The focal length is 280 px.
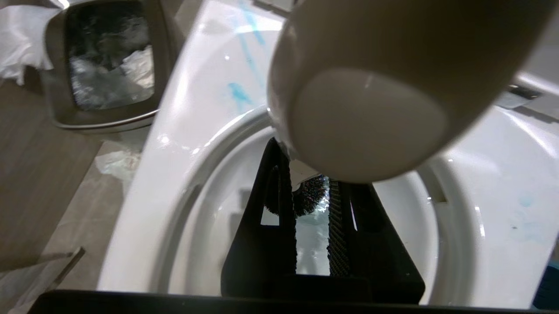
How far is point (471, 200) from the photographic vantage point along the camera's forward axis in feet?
0.879

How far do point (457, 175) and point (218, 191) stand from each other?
26.1 cm

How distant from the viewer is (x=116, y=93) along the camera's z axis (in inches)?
17.69

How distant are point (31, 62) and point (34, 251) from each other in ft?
1.536

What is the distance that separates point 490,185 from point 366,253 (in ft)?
0.851

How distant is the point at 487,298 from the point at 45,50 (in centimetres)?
58.1

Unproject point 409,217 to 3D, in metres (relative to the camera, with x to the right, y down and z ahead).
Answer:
(0.159, 0.075, 0.347)

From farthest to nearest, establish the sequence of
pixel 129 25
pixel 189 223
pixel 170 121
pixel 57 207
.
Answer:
1. pixel 57 207
2. pixel 129 25
3. pixel 189 223
4. pixel 170 121

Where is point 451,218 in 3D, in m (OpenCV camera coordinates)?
(0.181, 0.065, 0.296)

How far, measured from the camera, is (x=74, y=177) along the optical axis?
650 millimetres

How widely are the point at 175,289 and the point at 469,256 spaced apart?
30.3 cm

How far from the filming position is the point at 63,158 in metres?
0.598

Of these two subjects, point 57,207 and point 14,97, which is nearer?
point 14,97

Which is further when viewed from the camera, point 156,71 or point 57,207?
point 57,207

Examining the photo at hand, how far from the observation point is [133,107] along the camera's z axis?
1.307ft

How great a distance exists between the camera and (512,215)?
26.8 centimetres

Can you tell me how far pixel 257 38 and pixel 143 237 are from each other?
8.48 inches

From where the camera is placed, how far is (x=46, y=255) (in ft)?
2.142

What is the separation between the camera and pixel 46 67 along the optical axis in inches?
15.00

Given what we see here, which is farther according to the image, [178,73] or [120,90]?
[120,90]

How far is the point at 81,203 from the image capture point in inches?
26.57

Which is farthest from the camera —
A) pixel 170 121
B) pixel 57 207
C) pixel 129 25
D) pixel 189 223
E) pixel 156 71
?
pixel 57 207

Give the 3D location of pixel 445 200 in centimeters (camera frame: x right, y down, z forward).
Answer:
(18.0, 4.8, 30.7)
